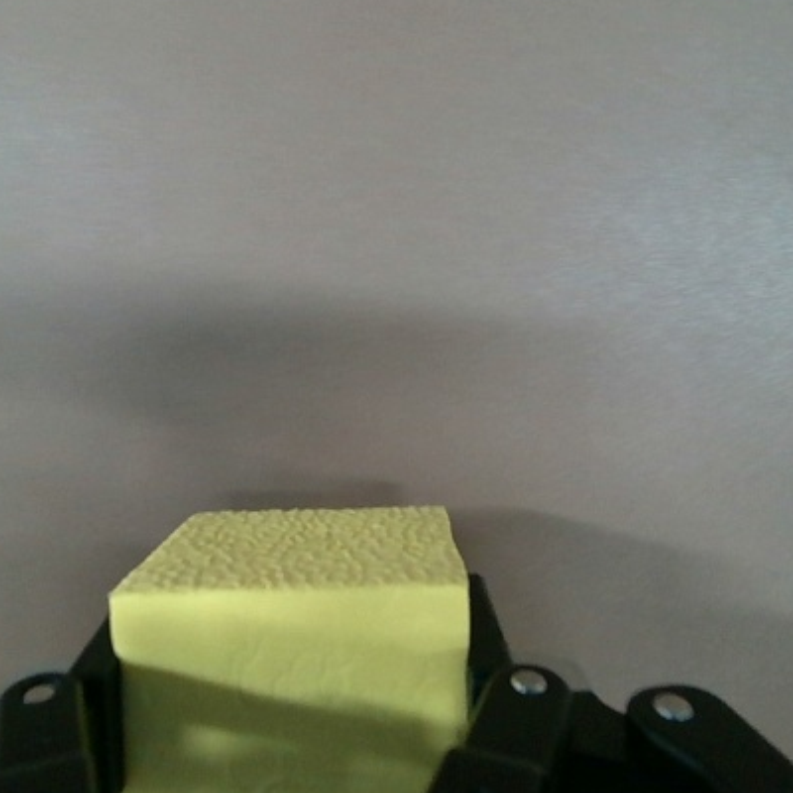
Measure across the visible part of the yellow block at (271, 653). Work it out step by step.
Real span ≈ 5.7 cm
Edges: (117, 653), (466, 653)
Span in pixels = 466 - 117 = 349 px
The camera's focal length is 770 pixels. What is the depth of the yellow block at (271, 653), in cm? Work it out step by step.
Distance = focal length * real span / span in pixels = 770 * 5.7 / 349 = 12.6 cm
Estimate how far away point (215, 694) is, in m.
0.121
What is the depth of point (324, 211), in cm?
20.6
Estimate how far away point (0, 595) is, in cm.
22.7
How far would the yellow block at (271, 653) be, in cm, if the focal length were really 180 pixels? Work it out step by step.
Distance = focal length * real span / span in pixels = 180 * 5.7 / 349 = 2.9 cm
